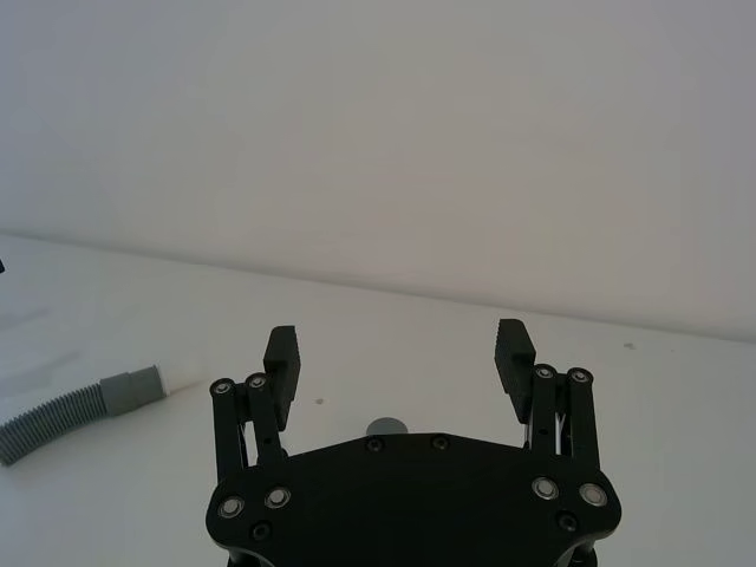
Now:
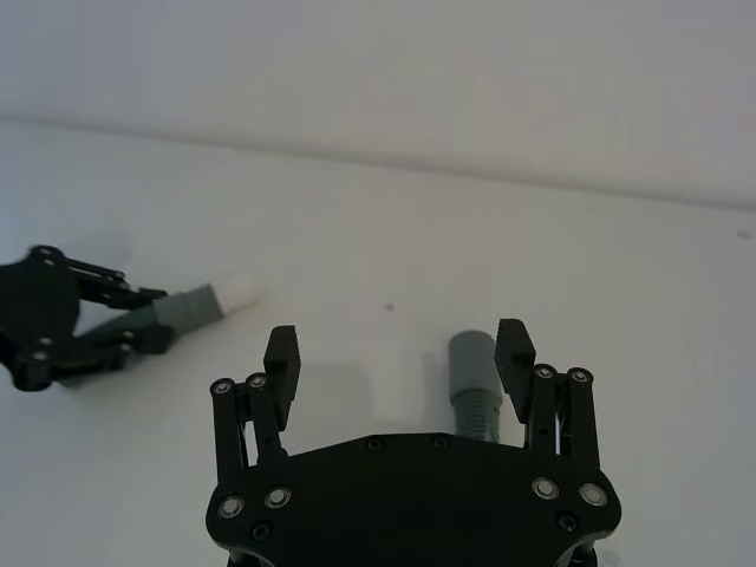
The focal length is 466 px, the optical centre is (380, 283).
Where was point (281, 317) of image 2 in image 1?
hidden
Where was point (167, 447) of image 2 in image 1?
[90, 514]
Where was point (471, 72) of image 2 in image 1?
[407, 206]
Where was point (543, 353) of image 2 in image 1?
hidden
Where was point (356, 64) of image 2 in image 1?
[313, 193]
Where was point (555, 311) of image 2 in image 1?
[468, 404]
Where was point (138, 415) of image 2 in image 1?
[68, 483]
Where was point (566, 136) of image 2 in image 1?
[486, 261]
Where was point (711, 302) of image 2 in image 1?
[601, 403]
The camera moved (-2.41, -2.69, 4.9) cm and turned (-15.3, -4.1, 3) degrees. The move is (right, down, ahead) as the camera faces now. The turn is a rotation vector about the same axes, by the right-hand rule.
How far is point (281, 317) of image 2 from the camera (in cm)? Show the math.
Same point in image 1: hidden, so can't triangulate
Estimated depth ≈ 33.0 cm
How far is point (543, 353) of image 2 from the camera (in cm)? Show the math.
Same point in image 1: hidden, so can't triangulate
Estimated depth ≈ 29.9 cm
